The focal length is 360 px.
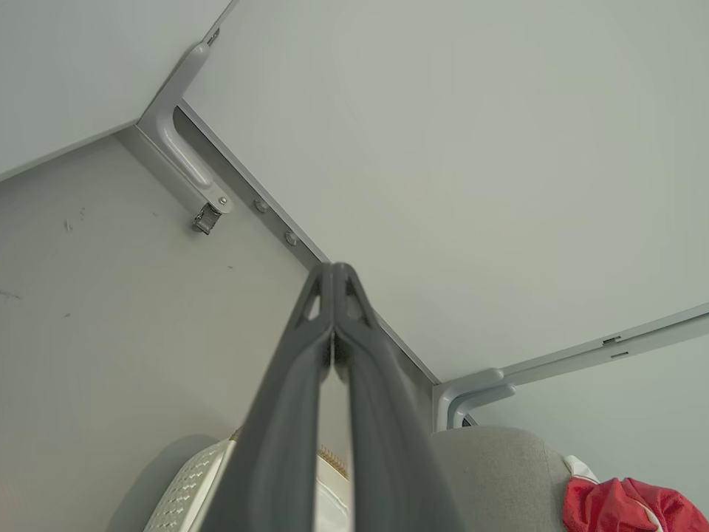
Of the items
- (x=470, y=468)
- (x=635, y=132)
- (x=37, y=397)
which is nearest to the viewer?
(x=37, y=397)

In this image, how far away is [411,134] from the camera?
1.896ft

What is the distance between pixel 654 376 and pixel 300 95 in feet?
2.959

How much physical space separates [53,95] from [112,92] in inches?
3.43

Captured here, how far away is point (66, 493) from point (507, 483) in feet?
1.888

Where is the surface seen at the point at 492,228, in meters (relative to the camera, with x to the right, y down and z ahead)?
(0.242, -0.066, 0.658)

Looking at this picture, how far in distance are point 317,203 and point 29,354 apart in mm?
478

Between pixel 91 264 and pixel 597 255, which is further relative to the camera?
pixel 597 255

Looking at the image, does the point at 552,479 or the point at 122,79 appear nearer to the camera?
the point at 122,79

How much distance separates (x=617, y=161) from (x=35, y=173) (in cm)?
81.6

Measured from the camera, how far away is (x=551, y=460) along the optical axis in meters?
0.591

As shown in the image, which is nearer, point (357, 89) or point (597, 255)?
point (357, 89)

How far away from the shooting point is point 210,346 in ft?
1.749

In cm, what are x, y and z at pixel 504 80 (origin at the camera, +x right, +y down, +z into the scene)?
(20.9, -26.1, 51.6)

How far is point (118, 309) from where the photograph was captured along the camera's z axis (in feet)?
1.464

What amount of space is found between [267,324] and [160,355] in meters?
0.204

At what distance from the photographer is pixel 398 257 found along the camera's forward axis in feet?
2.379

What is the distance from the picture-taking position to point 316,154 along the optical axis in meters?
0.618

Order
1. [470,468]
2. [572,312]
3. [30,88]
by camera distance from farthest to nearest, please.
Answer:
[572,312], [470,468], [30,88]

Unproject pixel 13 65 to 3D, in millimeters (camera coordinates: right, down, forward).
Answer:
(-255, -151, 235)

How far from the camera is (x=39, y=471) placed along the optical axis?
32.4cm

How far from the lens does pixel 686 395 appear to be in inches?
31.98

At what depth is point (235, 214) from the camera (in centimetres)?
69.5
